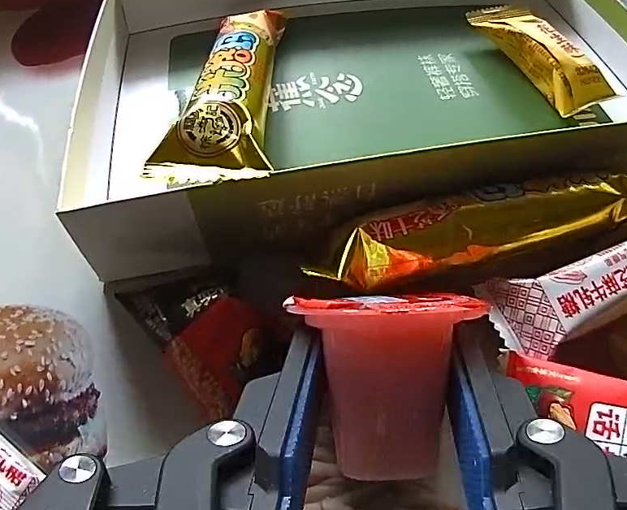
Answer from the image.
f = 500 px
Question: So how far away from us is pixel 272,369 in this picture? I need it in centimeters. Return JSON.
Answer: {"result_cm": 13.0}

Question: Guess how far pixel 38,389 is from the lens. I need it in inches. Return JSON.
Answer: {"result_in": 5.3}

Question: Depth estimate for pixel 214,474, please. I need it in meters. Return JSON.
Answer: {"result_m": 0.073}

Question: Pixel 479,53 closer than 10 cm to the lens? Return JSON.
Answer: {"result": false}

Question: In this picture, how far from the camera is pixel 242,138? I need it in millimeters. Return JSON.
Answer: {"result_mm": 137}

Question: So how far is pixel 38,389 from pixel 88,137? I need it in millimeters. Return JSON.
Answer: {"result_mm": 83}

